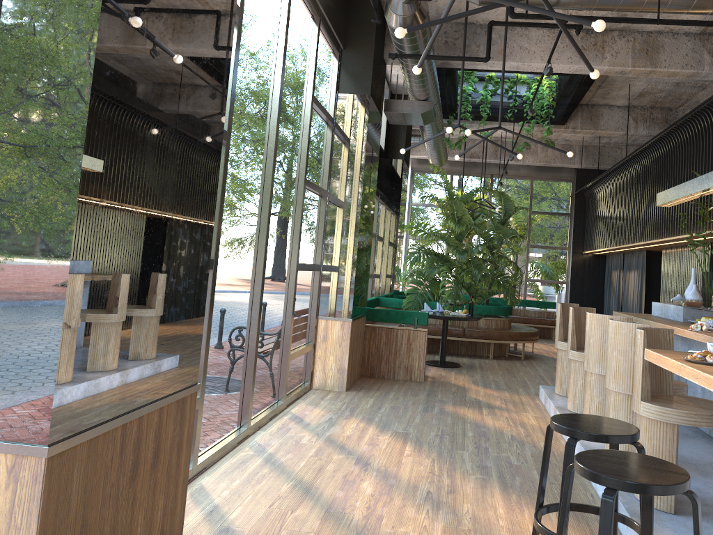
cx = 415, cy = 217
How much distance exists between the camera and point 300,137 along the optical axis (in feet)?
19.1

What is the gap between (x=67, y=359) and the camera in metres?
1.87

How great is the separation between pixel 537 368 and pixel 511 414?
3.44 meters

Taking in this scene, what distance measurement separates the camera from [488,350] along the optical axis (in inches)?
412

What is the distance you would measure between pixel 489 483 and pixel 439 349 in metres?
6.40

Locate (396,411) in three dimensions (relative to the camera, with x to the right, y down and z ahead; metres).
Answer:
(-0.18, 1.86, 5.94)

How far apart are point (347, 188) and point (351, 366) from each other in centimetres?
200

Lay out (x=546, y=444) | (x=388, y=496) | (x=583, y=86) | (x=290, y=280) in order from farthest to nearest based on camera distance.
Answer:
(x=583, y=86), (x=290, y=280), (x=388, y=496), (x=546, y=444)

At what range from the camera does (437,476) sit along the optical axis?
4154 mm

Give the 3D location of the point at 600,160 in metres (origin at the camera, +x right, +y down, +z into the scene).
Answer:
(4.18, -1.30, 13.99)

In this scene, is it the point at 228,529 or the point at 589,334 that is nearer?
the point at 228,529

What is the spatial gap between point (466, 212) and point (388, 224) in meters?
1.44

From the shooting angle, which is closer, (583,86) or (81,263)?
(81,263)

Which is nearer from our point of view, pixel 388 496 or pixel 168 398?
pixel 168 398

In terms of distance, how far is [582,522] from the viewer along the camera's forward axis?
11.6 ft

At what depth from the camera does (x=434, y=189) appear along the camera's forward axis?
49.6ft

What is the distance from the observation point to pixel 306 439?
15.7ft

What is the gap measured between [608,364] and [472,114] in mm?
6781

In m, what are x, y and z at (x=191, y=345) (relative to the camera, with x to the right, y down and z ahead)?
(-0.99, 0.56, 2.73)

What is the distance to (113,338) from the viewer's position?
2.11 m

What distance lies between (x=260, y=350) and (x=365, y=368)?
2773 millimetres

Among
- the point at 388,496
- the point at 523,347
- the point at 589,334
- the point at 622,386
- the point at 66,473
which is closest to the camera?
the point at 66,473

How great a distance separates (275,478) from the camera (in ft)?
12.7
